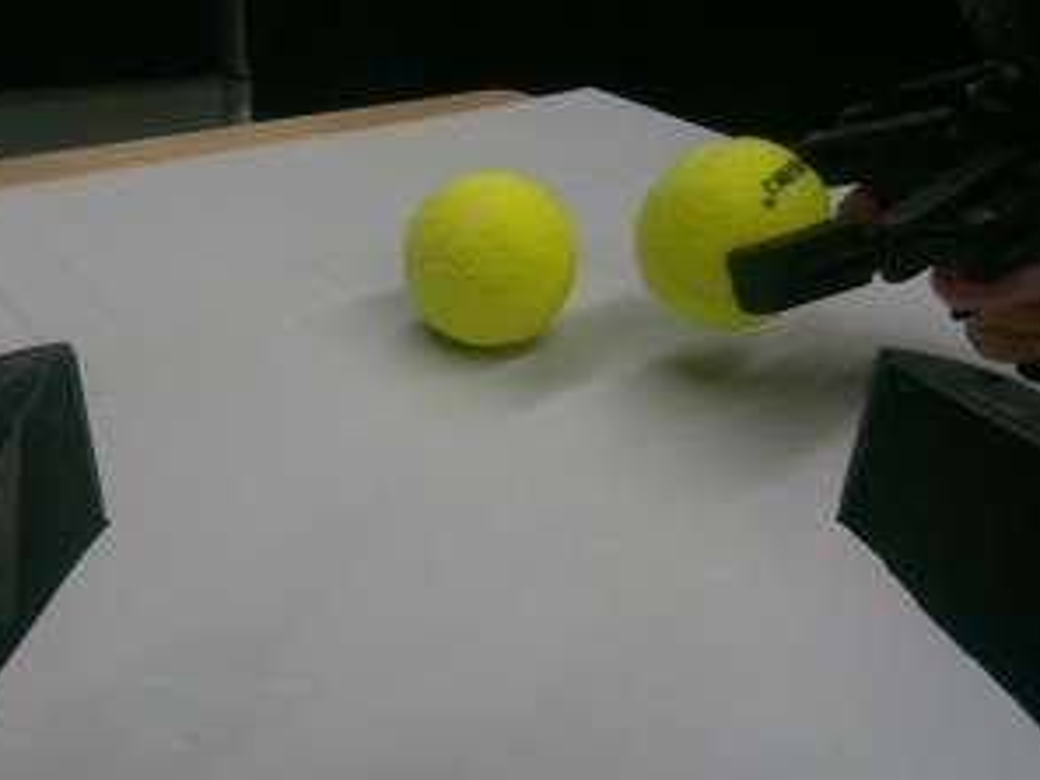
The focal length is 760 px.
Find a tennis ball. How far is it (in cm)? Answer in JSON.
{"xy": [491, 243], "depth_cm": 26.6}
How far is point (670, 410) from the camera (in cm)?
28.4
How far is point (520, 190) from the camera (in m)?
0.274
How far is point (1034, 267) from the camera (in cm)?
24.1
